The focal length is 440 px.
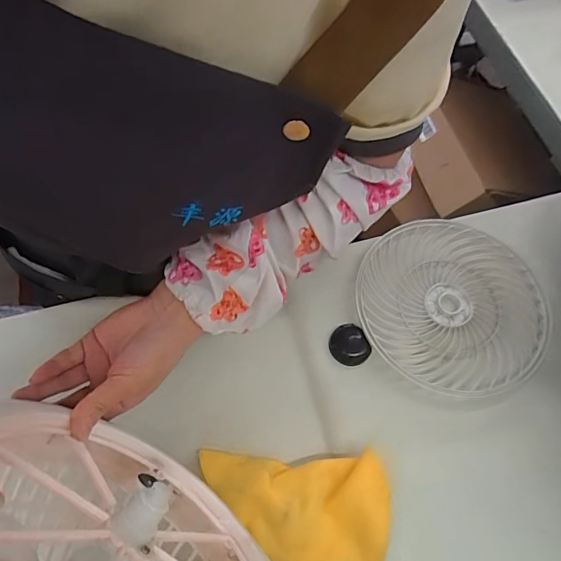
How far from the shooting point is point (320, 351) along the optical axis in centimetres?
42.7

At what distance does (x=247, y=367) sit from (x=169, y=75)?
30.4 centimetres

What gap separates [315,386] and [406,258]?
0.16 meters

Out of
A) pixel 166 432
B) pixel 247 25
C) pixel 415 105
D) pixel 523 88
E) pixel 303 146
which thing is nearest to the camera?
pixel 247 25

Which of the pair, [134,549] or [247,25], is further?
[134,549]

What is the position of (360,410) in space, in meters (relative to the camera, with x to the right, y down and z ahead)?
(0.074, 0.123, 0.412)

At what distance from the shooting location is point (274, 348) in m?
0.43

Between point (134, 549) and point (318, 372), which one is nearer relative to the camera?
point (134, 549)

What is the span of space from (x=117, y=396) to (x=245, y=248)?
0.14m

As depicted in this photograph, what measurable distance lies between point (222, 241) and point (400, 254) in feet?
0.74

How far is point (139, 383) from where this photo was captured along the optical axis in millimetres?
309

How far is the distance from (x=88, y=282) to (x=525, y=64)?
694mm

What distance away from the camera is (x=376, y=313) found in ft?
1.41

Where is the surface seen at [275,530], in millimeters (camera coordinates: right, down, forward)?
(-4, 204, 347)

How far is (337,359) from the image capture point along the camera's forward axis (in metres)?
0.42

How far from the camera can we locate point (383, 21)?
0.641 ft

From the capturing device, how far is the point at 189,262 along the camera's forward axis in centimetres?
32.1

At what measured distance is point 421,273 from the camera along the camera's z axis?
461 mm

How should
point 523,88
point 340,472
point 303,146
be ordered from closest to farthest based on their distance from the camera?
point 303,146 < point 340,472 < point 523,88

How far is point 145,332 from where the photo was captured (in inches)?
12.57

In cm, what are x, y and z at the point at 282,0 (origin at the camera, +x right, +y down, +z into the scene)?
(0.0, -10.7, 17.8)

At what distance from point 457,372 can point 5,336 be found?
45.2 cm
